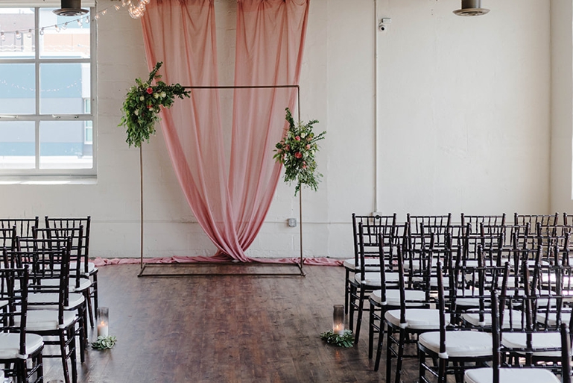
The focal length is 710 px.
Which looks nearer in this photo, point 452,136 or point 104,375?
point 104,375

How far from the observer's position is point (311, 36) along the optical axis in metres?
10.2

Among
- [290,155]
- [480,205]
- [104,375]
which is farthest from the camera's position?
[480,205]

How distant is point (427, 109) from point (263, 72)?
2.44 meters

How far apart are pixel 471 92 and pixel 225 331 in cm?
581

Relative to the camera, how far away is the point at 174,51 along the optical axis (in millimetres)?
9836

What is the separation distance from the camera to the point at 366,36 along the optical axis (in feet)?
33.6

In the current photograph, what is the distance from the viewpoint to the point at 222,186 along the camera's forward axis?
9.85 meters

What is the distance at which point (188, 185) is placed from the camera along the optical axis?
391 inches

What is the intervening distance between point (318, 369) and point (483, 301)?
4.97 feet

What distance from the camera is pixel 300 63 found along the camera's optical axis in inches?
392

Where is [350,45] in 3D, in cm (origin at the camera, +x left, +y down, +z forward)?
(-91, -209, 1025)

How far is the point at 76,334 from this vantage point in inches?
203

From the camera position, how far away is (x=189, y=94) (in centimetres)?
952

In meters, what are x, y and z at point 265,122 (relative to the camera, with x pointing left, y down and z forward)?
(0.30, -0.97, 9.92)

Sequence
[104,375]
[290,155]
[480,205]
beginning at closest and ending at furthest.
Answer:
[104,375], [290,155], [480,205]

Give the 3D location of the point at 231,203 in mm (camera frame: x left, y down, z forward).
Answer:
(778, 164, 9937)

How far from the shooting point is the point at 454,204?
10.5 metres

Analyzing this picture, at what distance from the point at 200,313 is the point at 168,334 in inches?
33.3

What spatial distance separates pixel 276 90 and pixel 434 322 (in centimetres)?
588

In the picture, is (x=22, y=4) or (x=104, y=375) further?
(x=22, y=4)

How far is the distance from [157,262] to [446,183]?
169 inches
